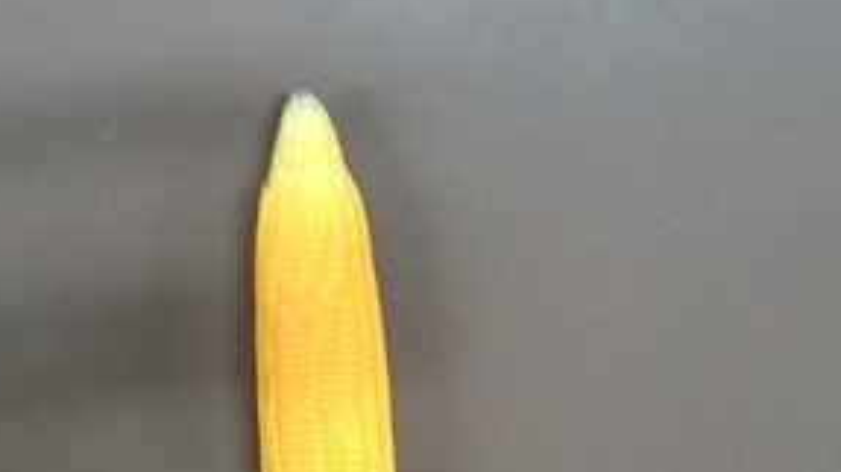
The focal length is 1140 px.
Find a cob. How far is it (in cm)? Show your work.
Pixel: (329, 388)
Endpoints: (255, 377), (390, 369)
Span in pixels = √((390 − 255)² + (377 − 369)²) = 135 px
Physical span ≈ 4.7 cm
Distance = focal length × physical span ÷ span in pixels = 1140 × 4.7 ÷ 135 = 39.7 cm
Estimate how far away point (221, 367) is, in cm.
44.0
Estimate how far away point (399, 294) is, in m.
0.436
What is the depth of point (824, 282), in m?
0.431
